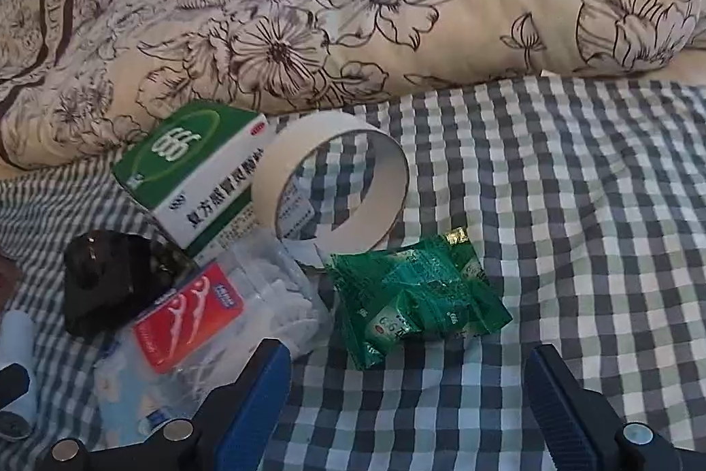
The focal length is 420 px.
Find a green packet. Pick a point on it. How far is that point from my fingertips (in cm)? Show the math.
Where the fingertips would meet: pixel (412, 353), depth ≈ 12.9 cm
Green packet: pixel (426, 289), depth ≈ 18.2 cm
Forward = object depth - fingertip depth = 18.2 - 12.9 = 5.3 cm
Right of the fingertips ≈ 0.7 cm
Down from the fingertips ≈ -1.4 cm
Distance = √(forward² + right² + down²) = √(5.3² + 0.7² + (-1.4)²) = 5.5 cm
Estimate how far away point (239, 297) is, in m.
0.159
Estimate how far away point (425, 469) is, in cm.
15.3
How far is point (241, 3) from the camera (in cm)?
32.9
